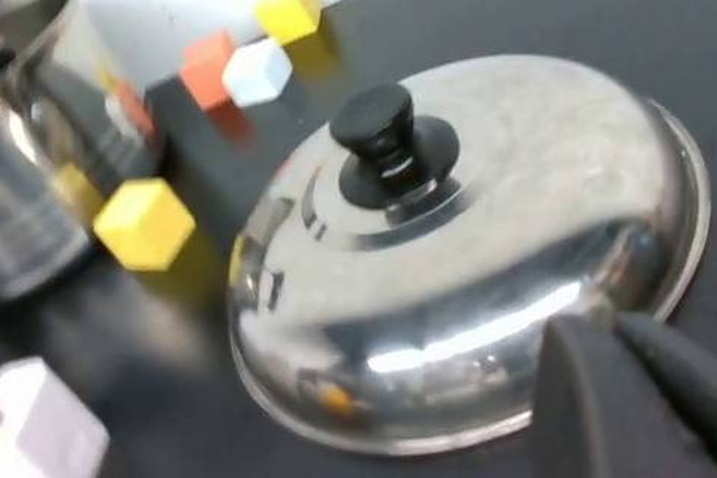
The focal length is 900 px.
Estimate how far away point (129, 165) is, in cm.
54.8
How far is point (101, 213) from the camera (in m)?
0.531
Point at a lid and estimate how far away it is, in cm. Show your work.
Location: (482, 197)
Edge pixels: (258, 401), (645, 101)
Size in the image = √((645 - 258)² + (401 - 101)²) = 490 px
True size ≈ 19.5 cm
Distance = focal length · true size / size in the image = 900 · 19.5 / 490 = 35.8 cm
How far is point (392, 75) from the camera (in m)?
0.509
